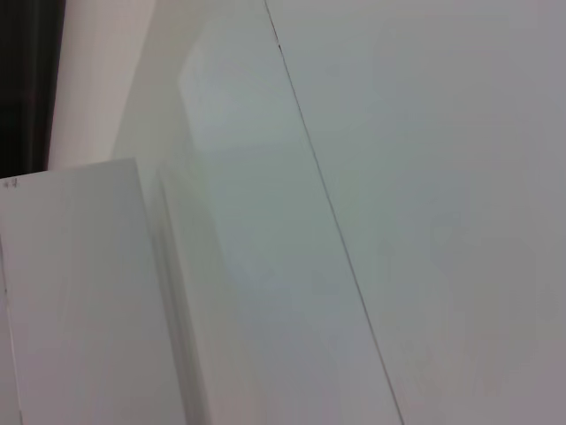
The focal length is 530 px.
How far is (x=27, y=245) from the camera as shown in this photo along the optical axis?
4.416 feet

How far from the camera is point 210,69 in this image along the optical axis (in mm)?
894

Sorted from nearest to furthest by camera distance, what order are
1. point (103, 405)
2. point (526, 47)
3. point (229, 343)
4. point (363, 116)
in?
point (526, 47) → point (363, 116) → point (229, 343) → point (103, 405)

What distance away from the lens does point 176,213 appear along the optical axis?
1.154 m

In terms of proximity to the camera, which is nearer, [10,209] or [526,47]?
[526,47]

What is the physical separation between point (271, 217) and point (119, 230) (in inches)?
28.21

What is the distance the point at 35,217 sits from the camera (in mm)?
1372

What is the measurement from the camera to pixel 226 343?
0.984 meters

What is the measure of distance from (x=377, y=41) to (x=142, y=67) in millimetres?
788

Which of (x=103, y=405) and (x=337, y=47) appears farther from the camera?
(x=103, y=405)

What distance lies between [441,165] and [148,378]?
1000 millimetres

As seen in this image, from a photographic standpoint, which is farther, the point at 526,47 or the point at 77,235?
the point at 77,235

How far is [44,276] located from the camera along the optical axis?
1.326 metres

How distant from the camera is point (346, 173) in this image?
620 mm

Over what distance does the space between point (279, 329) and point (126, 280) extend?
66.0 centimetres

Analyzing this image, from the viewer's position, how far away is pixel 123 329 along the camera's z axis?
129.6 cm

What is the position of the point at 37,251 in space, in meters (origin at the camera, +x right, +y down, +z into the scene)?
(-0.625, 0.092, 1.344)

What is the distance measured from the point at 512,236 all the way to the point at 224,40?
56.3cm

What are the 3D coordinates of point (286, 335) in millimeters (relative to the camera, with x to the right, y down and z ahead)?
(-4, 177, 782)

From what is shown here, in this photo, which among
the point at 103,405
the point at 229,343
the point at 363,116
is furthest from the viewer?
the point at 103,405

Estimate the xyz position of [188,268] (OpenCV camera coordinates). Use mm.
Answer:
(-211, 115, 1129)

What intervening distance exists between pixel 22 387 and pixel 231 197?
760 millimetres

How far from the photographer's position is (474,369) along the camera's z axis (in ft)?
1.628
